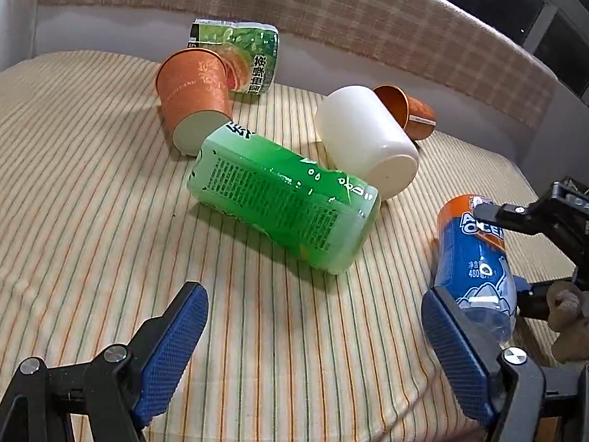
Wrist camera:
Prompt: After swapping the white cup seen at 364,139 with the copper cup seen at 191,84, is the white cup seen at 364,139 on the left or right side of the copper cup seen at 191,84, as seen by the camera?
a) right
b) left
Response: b) left

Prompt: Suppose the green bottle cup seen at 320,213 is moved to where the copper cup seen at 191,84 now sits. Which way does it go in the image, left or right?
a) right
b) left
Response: b) left

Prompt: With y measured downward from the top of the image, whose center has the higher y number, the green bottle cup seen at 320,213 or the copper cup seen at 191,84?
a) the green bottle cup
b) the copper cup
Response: a) the green bottle cup

